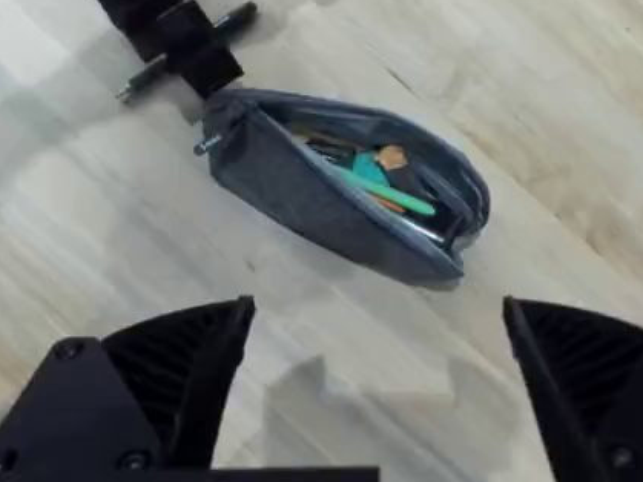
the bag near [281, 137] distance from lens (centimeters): 39.5
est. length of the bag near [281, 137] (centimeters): 23.3
